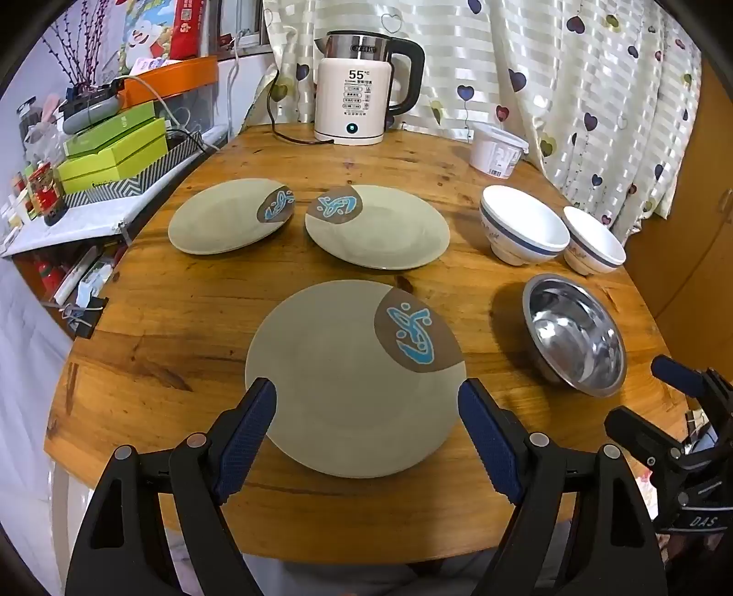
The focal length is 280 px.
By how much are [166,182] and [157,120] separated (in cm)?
13.8

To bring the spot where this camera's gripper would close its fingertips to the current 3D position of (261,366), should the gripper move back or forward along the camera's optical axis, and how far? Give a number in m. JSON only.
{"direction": "forward", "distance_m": 0.047}

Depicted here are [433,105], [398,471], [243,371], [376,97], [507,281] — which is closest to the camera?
[398,471]

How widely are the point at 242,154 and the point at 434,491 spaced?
55.5cm

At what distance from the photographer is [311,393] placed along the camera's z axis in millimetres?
177

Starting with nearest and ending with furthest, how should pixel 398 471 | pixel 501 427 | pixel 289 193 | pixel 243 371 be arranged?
pixel 501 427 → pixel 398 471 → pixel 243 371 → pixel 289 193

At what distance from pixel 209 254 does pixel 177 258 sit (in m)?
0.056

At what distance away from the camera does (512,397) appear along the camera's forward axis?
0.191 metres

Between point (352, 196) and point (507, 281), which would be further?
point (352, 196)

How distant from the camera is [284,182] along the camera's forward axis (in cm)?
35.7

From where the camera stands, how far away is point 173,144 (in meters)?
0.422

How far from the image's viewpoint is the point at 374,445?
156 millimetres

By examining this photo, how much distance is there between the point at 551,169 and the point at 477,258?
0.684 metres

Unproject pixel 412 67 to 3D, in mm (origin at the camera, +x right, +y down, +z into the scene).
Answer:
(95, -479, 405)

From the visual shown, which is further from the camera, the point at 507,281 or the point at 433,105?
the point at 433,105

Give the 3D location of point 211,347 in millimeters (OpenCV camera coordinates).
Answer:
(-118, 31, 193)

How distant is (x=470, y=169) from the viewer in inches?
18.62

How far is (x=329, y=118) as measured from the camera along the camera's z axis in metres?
0.444

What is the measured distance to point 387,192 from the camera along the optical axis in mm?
325

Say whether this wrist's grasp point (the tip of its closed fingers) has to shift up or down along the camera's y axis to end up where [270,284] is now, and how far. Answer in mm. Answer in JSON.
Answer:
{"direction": "up", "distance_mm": 56}

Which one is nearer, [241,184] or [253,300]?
[253,300]

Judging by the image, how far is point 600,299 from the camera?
281mm

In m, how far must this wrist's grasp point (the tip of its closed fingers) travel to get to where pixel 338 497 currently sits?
0.081

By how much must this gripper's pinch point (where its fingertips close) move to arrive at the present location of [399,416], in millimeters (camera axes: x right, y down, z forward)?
(23, 36, 42)

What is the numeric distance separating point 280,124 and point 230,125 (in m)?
0.172

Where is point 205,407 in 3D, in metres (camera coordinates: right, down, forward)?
(-0.110, 0.069, 0.164)

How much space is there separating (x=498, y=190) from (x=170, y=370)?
1.227ft
